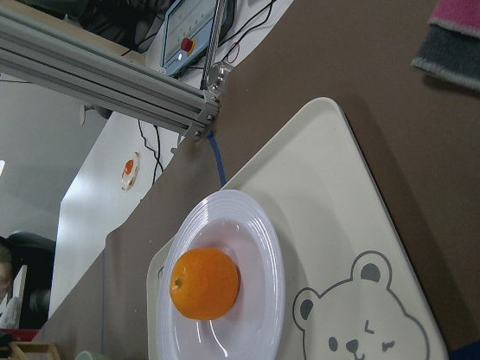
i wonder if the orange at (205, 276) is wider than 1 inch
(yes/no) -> Yes.
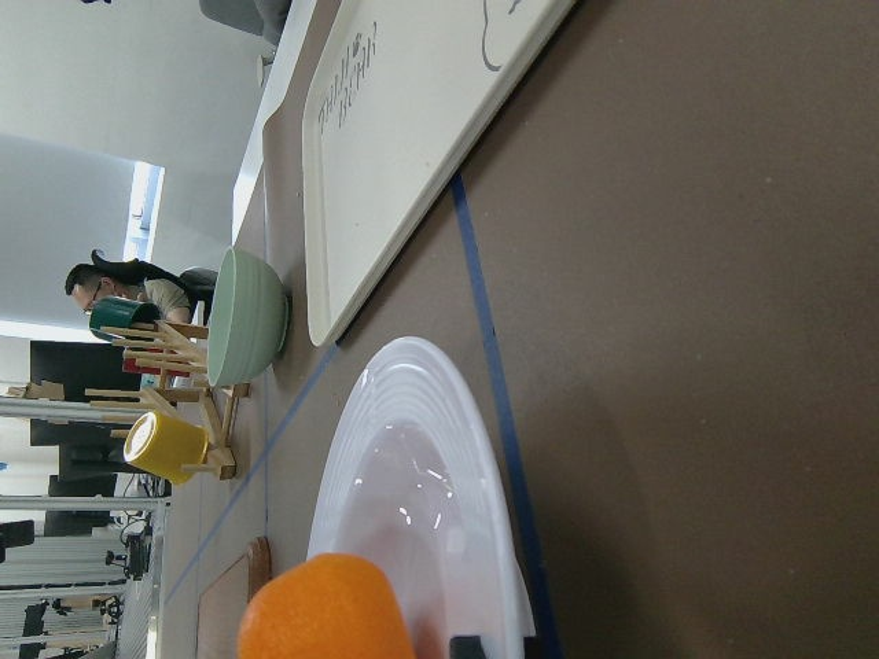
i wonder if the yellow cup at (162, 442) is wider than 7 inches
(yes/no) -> No.
